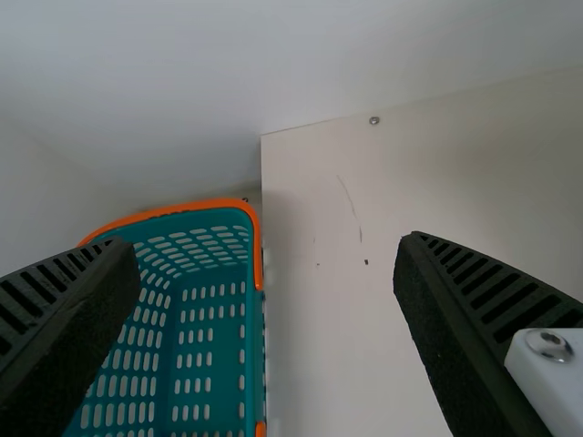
Depth of the surface at (37, 393) from the viewer? A rough figure will do. -> It's roughly 7 cm from the lens.
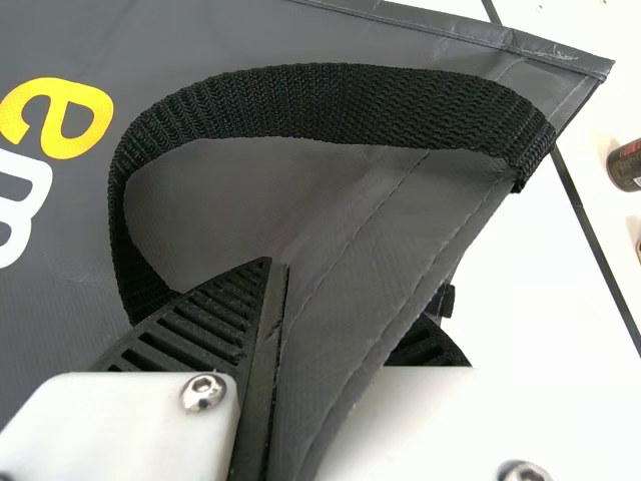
Depth of the surface at (585, 255) from the viewer? A rough figure will do. -> It's roughly 46 cm from the lens.
